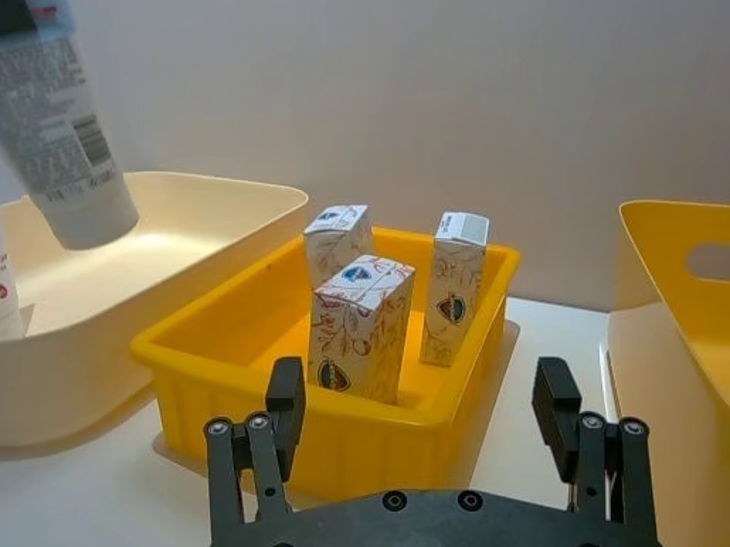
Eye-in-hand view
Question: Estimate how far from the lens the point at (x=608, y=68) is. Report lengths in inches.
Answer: approximately 16.9in

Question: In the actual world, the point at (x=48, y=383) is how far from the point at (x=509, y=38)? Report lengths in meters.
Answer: approximately 0.410m

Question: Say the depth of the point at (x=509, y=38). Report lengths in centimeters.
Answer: approximately 44.8cm

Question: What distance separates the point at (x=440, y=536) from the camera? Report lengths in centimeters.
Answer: approximately 11.2cm

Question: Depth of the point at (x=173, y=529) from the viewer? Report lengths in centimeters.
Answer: approximately 28.2cm

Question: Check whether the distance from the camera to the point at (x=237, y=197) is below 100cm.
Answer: yes

